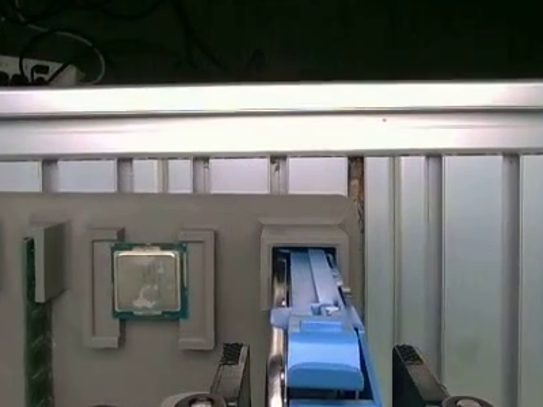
The distance from the camera to the processor chip at x=147, y=281 is 0.264 m.
From the look of it, the grey fixture tray at x=238, y=215 is 0.272 m from the camera.
Weighing the disk at x=323, y=402 against the point at x=223, y=8 for camera distance, the nearer is the disk at x=323, y=402.
The distance from the camera to the point at x=535, y=53 is 1.084 m.
The distance from the camera to the point at x=378, y=318 is 0.284 m.
In this image, the point at x=170, y=0 is behind the point at x=445, y=320 by roughly 0.799 m.
The camera sees the point at x=166, y=7 at a depth of 1.084 m.
